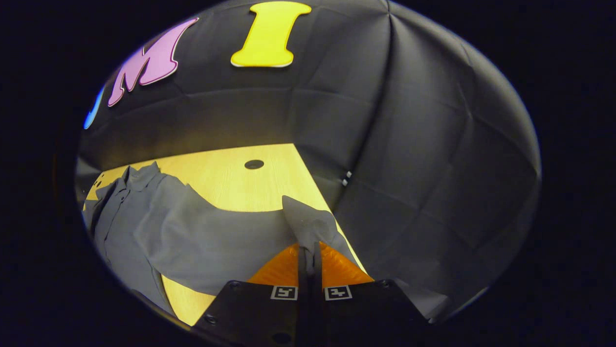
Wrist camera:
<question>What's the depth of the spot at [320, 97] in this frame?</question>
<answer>about 44.0cm</answer>
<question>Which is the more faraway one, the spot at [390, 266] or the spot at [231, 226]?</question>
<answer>the spot at [390, 266]</answer>
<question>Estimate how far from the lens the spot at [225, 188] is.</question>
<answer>about 31.9cm</answer>
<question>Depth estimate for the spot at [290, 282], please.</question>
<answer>about 6.7cm</answer>
